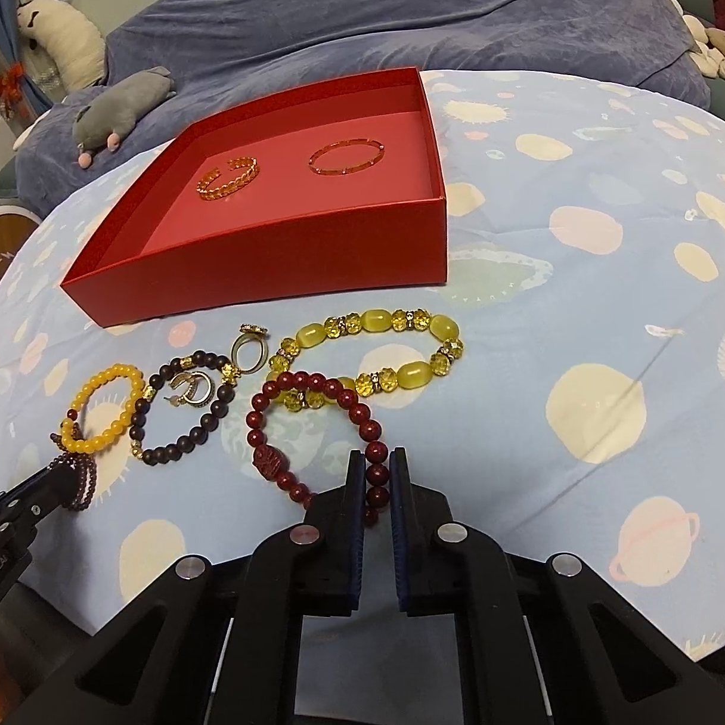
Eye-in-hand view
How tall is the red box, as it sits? 2.0 inches.
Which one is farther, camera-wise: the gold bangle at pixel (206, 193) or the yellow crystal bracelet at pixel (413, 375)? The gold bangle.
